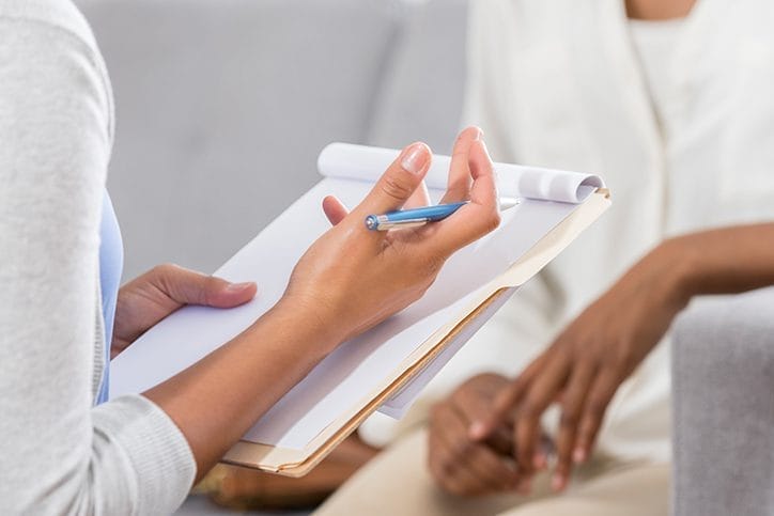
In camera coordinates, the notepad @ column 388, row 344 has a depth of 4.1 ft.
Along the camera's viewing axis, the blue pen @ column 412, row 217 is 4.0 ft out.
The camera is separated from point column 52, row 55 by 3.6 ft.
